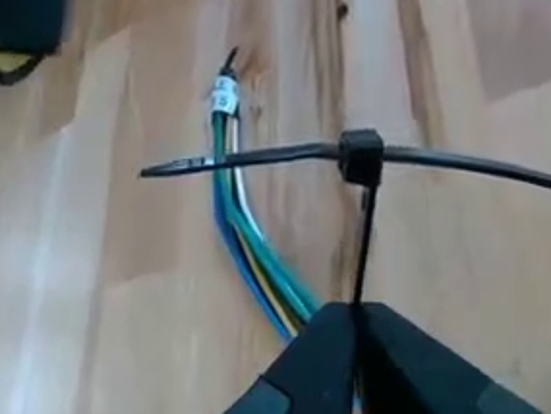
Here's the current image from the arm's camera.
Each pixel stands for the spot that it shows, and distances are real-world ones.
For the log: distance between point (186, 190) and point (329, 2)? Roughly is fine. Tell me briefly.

I'd say 10cm.

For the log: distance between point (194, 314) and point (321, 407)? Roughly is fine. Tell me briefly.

I'd say 18cm.

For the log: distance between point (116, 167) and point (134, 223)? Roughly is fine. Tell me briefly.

I'd say 4cm.

